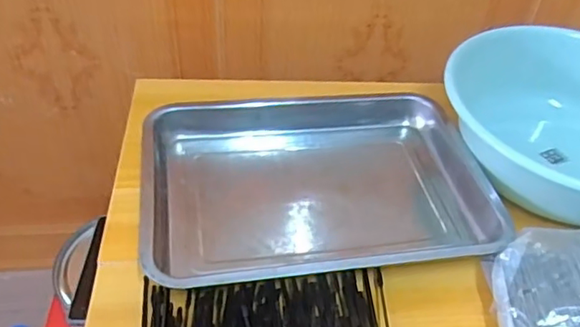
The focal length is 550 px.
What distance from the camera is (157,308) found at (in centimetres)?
48.1

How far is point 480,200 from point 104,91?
1.895 feet

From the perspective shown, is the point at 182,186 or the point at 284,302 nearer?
the point at 284,302

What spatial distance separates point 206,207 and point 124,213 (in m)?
0.08

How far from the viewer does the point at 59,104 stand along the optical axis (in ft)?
2.79

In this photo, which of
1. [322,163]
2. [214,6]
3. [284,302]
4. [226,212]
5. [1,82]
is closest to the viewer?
[284,302]

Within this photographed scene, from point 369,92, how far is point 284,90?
0.11 meters

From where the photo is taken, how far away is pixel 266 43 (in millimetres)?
809

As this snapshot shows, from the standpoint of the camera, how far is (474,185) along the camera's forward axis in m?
0.57

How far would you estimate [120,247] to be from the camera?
0.53 meters

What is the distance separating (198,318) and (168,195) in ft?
0.51

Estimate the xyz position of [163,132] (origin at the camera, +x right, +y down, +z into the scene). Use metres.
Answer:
(-0.141, -0.034, 0.632)

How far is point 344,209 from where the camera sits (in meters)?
0.59

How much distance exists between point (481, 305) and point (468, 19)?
469 mm

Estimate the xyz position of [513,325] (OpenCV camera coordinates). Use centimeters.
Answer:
(18.8, 13.6, 45.5)

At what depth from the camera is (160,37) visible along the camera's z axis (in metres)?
0.80

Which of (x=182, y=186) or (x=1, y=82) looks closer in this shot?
(x=182, y=186)

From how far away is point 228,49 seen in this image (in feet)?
2.66

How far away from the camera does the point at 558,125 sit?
67.5 cm

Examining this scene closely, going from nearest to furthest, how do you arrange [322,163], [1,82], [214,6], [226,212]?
[226,212] < [322,163] < [214,6] < [1,82]

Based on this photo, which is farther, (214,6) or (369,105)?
(214,6)

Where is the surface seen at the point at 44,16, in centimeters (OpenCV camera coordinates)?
(-32.8, -19.6, 76.7)

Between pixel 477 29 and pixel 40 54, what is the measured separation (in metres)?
0.63
